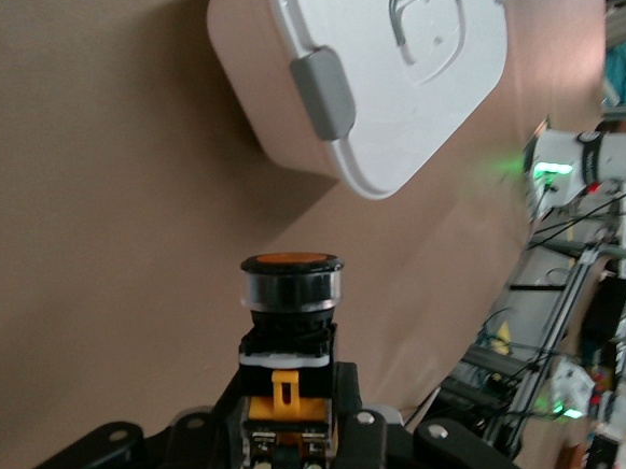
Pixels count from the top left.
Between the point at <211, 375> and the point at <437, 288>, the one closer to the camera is the point at <211, 375>.
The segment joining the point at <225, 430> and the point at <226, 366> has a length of 0.36 metres.
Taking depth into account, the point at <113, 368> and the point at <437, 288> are 0.57 metres apart.
